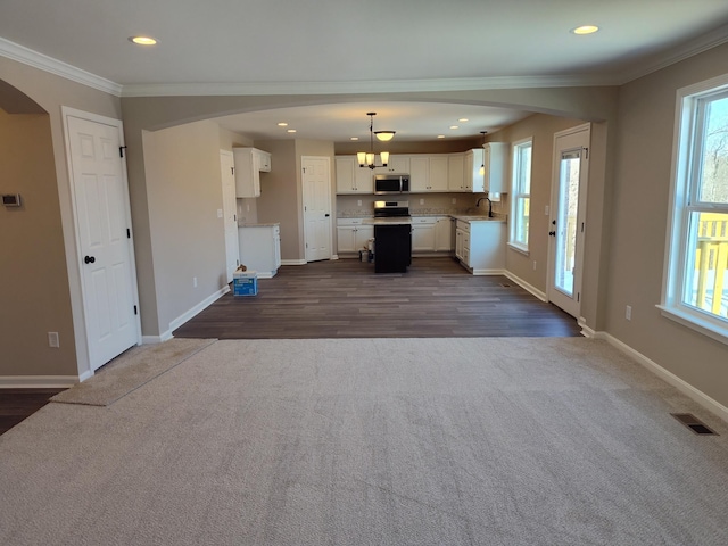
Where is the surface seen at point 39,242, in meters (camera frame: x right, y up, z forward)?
(-2.48, 0.23, 3.52)

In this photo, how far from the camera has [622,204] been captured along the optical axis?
4.15 meters

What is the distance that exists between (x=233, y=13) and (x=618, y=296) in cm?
392

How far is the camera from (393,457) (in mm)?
2580

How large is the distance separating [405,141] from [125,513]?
898 cm

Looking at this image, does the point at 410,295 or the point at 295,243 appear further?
the point at 295,243

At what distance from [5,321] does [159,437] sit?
74.2 inches

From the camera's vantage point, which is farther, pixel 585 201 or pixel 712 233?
pixel 585 201

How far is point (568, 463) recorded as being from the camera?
250 cm

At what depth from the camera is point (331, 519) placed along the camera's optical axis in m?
2.11

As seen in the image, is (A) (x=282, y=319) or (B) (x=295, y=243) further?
(B) (x=295, y=243)

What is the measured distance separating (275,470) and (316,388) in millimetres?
1036

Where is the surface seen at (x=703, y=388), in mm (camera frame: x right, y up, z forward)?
(2331, -793, 3158)

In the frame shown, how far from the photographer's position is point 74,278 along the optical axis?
11.9 ft

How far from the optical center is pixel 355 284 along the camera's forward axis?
7219mm

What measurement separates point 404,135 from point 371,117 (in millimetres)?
2725

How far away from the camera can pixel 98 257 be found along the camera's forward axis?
155 inches

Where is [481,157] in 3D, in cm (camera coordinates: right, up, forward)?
(220, 215, 859)

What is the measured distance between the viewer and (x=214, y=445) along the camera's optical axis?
2744mm

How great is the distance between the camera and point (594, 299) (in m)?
4.57

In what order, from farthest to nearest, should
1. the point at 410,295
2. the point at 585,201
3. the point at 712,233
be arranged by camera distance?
1. the point at 410,295
2. the point at 585,201
3. the point at 712,233

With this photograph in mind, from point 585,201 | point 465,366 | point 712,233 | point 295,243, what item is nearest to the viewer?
point 712,233

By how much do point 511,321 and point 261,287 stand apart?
12.7 ft
